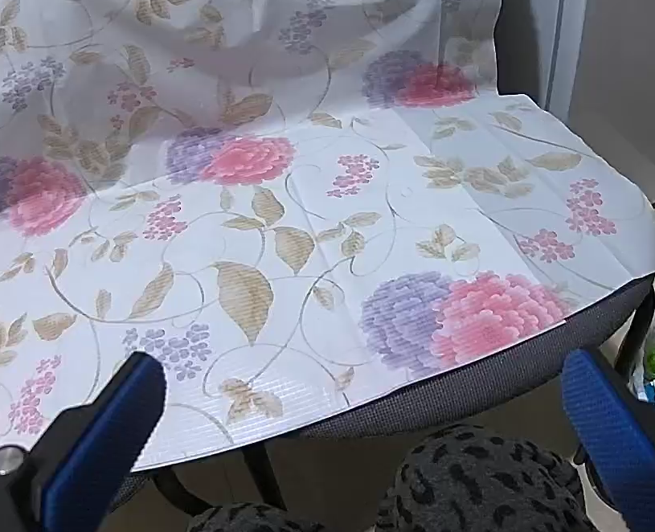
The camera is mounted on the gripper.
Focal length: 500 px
Need to know how much deeper the point at <90, 100> is than the point at <493, 510>.
148 mm

Q: distance between the point at <456, 186> and the point at <137, 72>?
350 mm

How do the point at <137, 72> and the point at <466, 476> compare, which is closer to the camera?
the point at <466, 476>

Find the distance between the point at <456, 186> and the camera.
450 mm

The point at <4, 88>: how much farther than the point at <168, 490>?
80 mm

Using depth, how far is the point at <168, 490> from the point at <466, 476>?
224 mm

How far is the point at <493, 510> to the point at <90, 100>?
535 mm

